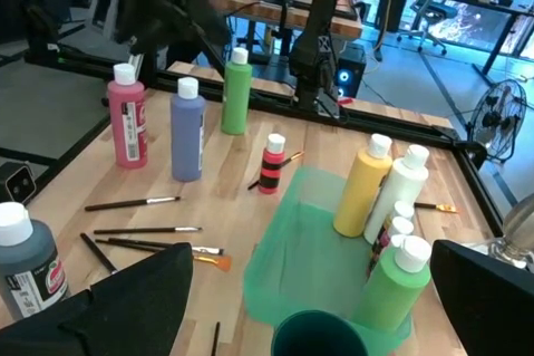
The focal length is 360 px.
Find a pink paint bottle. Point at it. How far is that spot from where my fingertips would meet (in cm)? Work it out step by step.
Where the fingertips would meet: pixel (322, 258), depth ≈ 10.9 cm
Pink paint bottle: pixel (126, 89), depth ≈ 51.3 cm
Forward = object depth - fingertip depth = 51.3 - 10.9 = 40.4 cm
Right of the fingertips ≈ -24.0 cm
Down from the fingertips ≈ -17.2 cm
Distance = sqrt(forward^2 + right^2 + down^2) = sqrt(40.4^2 + (-24.0)^2 + (-17.2)^2) = 50.0 cm
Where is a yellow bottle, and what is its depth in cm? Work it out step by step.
Pixel: (371, 162)
Edges: (348, 178), (377, 191)
Apparent size = sqrt((377 - 348)^2 + (191 - 178)^2) = 32 px
Real size ≈ 4.2 cm
Distance = focal length * real size / apparent size = 360 * 4.2 / 32 = 47.2 cm
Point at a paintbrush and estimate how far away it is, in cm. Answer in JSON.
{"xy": [446, 208], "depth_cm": 66.4}
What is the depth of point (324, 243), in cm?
54.0
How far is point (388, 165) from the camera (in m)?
0.47
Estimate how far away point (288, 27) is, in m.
1.67
